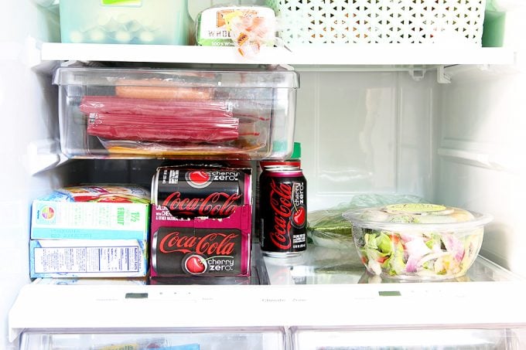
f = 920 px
depth order the bagged lettuce vs the cardboard box at (91, 232) - farther: bagged lettuce
depth reading for the packaged sliced meat at (162, 127) (mm): 1143
true width of the coca-cola cherry zero box at (201, 220) (mm): 127
the cardboard box at (91, 232) width (real) (mm): 151
